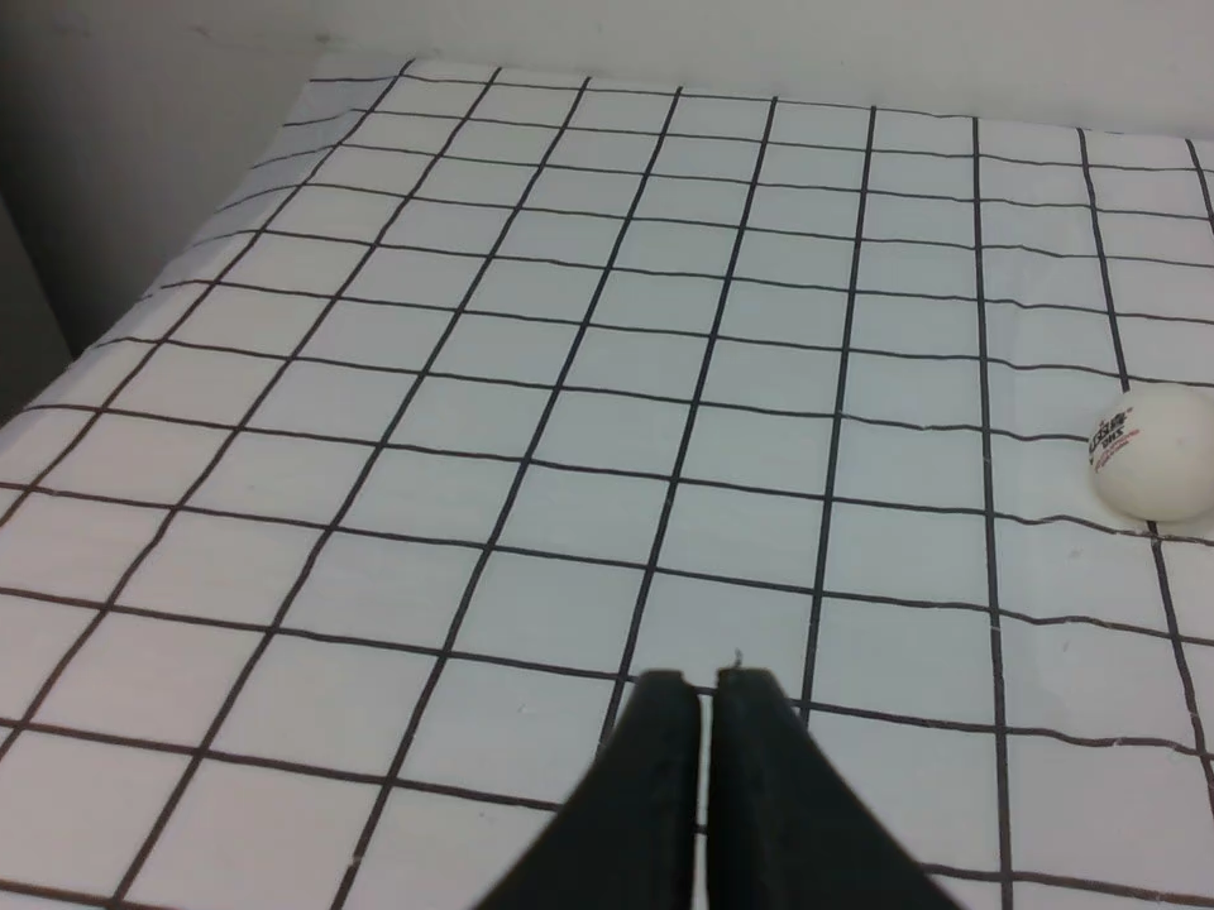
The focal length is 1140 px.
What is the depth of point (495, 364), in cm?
39.3
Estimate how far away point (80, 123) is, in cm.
67.7
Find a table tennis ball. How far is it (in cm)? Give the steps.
Position in the image: (1165, 446)
Opposite edges: (1164, 384), (1164, 520)
Apparent size = 520 − 384 = 136 px
True size ≈ 3.9 cm
Distance from the camera = focal length × true size ÷ apparent size = 1140 × 3.9 ÷ 136 = 32.7 cm
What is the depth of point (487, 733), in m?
0.279
